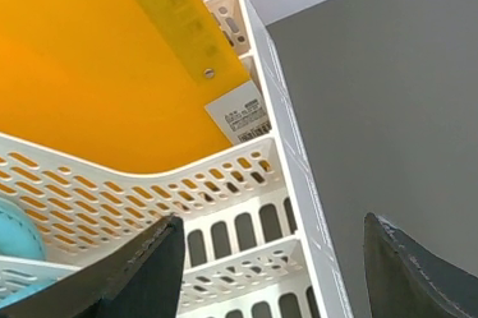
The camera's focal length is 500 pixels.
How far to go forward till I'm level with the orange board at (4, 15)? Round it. 7 inches
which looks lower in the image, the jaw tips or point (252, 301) point (252, 301)
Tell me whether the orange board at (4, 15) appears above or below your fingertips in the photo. above
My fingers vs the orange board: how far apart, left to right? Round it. 7 inches left
